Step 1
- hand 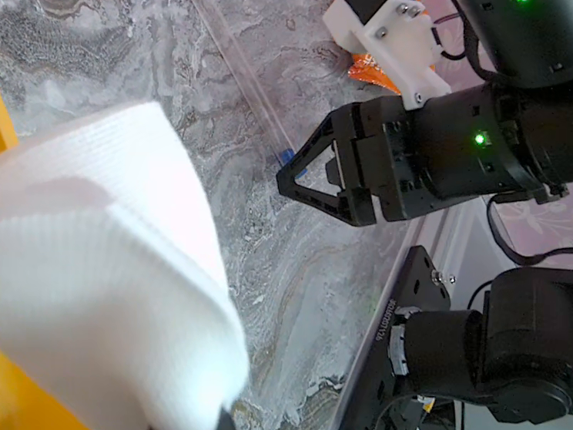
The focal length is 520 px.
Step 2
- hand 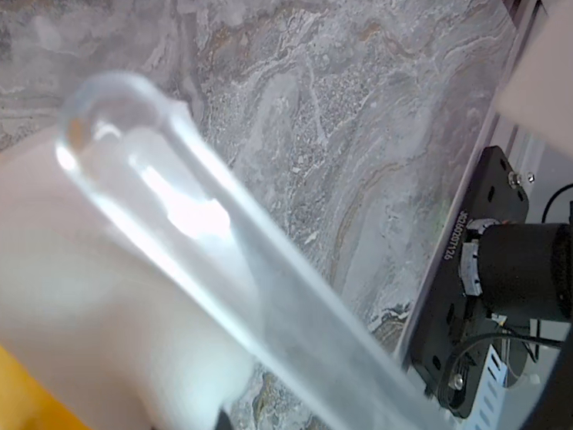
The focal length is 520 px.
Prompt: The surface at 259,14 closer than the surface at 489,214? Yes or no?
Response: Yes.

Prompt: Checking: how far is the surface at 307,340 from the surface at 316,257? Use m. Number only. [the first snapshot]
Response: 0.059

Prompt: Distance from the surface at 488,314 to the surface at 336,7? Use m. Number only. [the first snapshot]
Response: 0.238

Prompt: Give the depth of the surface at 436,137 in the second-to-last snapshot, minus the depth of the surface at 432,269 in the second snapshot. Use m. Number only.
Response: -0.111

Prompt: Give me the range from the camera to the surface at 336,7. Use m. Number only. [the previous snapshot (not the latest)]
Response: 0.334

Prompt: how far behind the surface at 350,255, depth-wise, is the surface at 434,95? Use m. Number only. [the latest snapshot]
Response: 0.082

